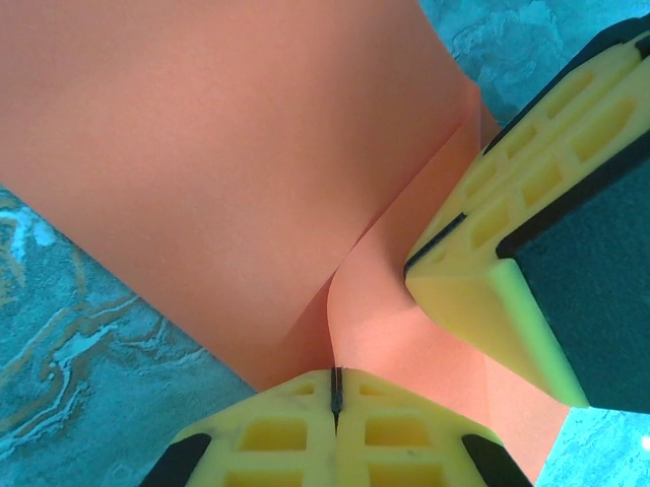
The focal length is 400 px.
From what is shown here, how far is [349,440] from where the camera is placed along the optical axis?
0.060 m

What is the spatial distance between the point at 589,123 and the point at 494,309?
0.113 feet

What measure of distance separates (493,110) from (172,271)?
9.4cm

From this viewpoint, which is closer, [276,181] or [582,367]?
[582,367]

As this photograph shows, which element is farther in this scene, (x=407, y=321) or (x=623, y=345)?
(x=407, y=321)

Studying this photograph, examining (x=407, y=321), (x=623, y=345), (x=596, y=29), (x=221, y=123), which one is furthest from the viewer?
(x=596, y=29)

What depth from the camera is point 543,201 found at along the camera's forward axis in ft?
0.202

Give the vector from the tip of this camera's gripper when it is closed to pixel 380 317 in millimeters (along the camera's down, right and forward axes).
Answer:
(-17, 11, 7)

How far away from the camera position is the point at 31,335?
0.237 feet

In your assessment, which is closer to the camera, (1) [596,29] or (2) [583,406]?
(2) [583,406]

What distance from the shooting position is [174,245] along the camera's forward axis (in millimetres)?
81

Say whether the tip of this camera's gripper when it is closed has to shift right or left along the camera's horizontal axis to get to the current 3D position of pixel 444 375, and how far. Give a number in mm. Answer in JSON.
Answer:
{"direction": "right", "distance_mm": 30}

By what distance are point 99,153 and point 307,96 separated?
1.75 inches

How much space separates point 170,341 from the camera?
81mm

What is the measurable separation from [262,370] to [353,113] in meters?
0.063

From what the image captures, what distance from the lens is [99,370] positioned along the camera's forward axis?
0.251 ft

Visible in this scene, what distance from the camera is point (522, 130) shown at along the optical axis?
0.089 metres

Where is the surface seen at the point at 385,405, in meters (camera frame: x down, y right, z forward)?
(0.029, 0.010, 0.072)

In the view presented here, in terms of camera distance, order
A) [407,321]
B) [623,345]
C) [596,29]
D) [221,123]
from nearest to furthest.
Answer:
[623,345], [221,123], [407,321], [596,29]

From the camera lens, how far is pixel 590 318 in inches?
2.41

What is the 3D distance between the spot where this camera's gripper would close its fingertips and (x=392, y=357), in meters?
0.018

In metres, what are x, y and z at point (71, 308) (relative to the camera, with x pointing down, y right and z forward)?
(0.012, -0.049, 0.074)

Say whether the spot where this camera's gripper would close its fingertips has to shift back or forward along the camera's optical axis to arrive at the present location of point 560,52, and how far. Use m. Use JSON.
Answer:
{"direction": "forward", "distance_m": 0.027}

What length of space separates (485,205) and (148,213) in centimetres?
6.7

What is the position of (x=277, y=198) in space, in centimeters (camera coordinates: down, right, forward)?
(-1.0, -1.2, 8.9)

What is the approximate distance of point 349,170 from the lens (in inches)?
3.73

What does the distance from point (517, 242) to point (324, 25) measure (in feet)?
0.215
